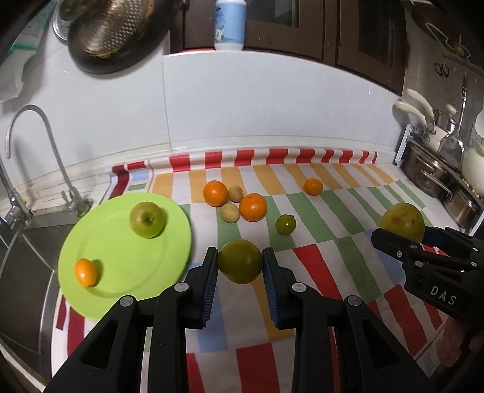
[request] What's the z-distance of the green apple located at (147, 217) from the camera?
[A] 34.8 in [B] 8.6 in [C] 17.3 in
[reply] B
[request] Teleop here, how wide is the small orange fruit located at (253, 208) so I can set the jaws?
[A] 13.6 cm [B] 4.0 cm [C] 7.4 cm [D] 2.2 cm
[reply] B
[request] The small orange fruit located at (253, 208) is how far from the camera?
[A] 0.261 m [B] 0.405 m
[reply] A
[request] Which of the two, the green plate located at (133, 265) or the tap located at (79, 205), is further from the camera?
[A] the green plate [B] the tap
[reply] B
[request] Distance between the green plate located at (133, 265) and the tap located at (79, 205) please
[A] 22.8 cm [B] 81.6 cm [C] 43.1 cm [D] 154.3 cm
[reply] A
